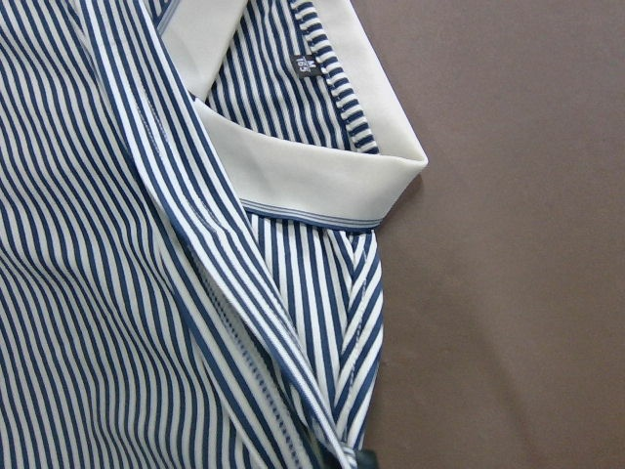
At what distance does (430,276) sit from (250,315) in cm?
9.2

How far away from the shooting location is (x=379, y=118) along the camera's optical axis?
0.230m

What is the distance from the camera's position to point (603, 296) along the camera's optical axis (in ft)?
0.702

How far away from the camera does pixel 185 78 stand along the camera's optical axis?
0.245 metres

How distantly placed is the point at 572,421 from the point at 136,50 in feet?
0.941

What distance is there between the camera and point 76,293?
24.0 centimetres

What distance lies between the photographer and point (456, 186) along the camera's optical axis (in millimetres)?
229

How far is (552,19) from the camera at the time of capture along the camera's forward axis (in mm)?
232

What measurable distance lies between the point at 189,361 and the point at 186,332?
0.56 inches

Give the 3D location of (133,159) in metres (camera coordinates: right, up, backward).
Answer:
(-0.090, 0.037, -0.226)

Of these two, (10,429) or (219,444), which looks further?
(10,429)

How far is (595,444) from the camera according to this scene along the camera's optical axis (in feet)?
0.678

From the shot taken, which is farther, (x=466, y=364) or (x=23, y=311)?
(x=23, y=311)

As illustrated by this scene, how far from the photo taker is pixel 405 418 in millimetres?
220

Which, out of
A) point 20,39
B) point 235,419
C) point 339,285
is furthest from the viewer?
point 20,39

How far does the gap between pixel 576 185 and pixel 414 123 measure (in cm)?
8.5

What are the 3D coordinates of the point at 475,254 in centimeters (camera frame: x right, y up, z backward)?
(8.0, -1.1, -22.5)

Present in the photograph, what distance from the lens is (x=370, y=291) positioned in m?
0.224

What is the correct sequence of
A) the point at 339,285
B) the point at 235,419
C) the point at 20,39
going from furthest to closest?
1. the point at 20,39
2. the point at 339,285
3. the point at 235,419

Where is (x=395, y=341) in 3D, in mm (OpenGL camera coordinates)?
(41, -54, -225)

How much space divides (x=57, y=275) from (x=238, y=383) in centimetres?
11.9

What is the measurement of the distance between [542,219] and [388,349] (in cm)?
9.9
